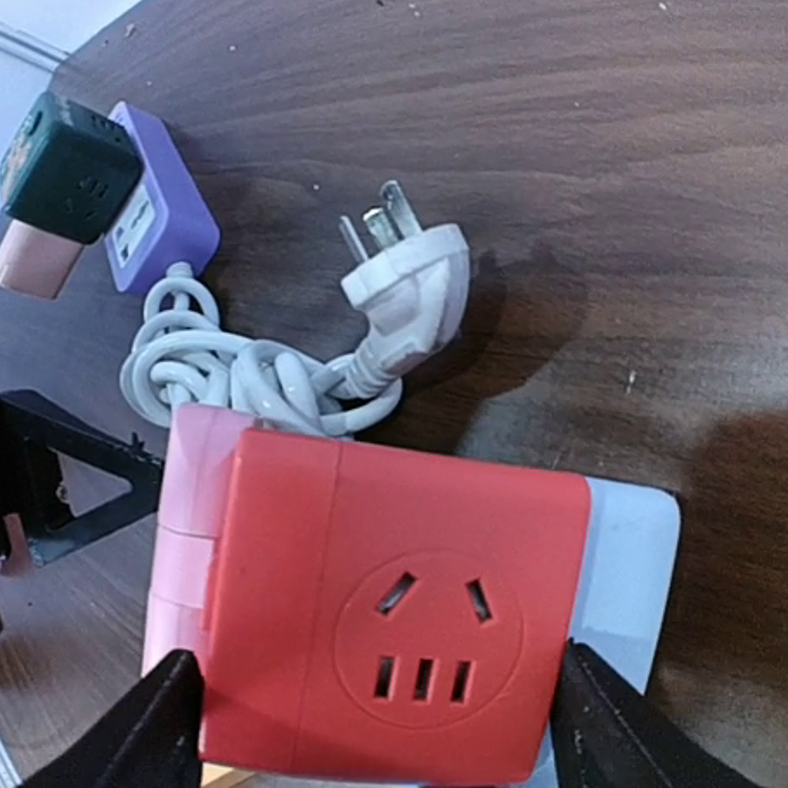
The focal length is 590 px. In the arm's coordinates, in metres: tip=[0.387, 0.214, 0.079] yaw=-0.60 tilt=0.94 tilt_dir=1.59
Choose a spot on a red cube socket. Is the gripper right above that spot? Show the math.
Red cube socket: at (388, 598)
Going straight down, the gripper lands at: (378, 683)
Gap right in the image ≈ 0.010 m
Gap up in the image ≈ 0.017 m
Image right, in the arm's axes = (cos(yaw), sin(yaw)) = (cos(-0.60), sin(-0.60)) = (0.825, -0.565)
Image up, in the arm's axes = (-sin(yaw), cos(yaw)) = (0.565, 0.825)
Move = gap right * image right + gap up * image up = 0.010 * (0.825, -0.565) + 0.017 * (0.565, 0.825) = (0.018, 0.008) m
New position = tip + move = (0.387, 0.214) + (0.018, 0.008) = (0.405, 0.222) m
Length of the move = sqrt(0.018^2 + 0.008^2) = 0.01970 m
Lined up (within 0.02 m)? 0.01970 < 0.02, so yes
